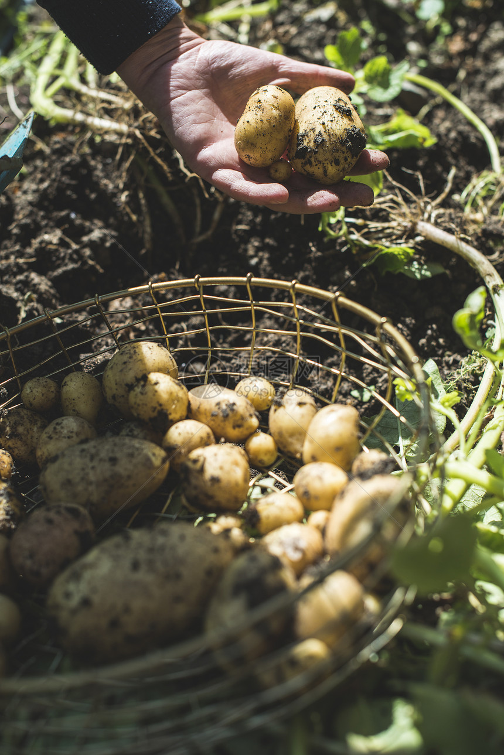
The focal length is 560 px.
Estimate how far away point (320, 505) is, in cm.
41.0
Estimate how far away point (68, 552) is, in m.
0.385
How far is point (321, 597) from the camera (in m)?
0.330
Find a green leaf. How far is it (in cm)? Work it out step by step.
Pixel: (436, 556)
Edges: (401, 581), (474, 528)
Apparent span = √((474 − 401)² + (581 − 528)²) = 90 px
Physical span ≈ 5.0 cm
Depth = focal length × physical span / apparent span = 560 × 5.0 / 90 = 31.1 cm
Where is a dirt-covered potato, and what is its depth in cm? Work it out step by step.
Pixel: (138, 590)
Edges: (59, 632), (230, 543)
Apparent span = √((230 − 59)² + (632 − 543)²) = 193 px
Physical span ≈ 12.0 cm
Depth = focal length × physical span / apparent span = 560 × 12.0 / 193 = 34.8 cm
